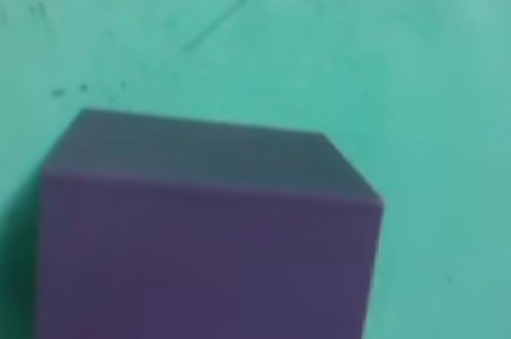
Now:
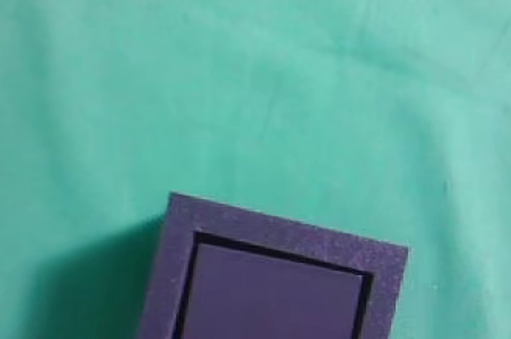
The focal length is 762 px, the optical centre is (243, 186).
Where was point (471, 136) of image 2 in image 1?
out of view
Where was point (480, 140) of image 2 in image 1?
out of view
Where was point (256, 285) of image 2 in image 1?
out of view
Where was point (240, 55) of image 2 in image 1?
out of view
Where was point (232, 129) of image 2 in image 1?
out of view
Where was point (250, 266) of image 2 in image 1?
out of view
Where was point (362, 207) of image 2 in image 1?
out of view
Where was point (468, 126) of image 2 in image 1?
out of view
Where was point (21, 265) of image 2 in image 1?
out of view
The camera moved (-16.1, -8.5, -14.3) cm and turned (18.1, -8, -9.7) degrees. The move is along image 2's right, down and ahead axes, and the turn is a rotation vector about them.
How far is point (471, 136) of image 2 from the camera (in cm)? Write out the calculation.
In image 1: out of view, so can't triangulate
Estimated depth ~ 31.9 cm
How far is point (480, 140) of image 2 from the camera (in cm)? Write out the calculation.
In image 1: out of view, so can't triangulate
Estimated depth ~ 31.9 cm
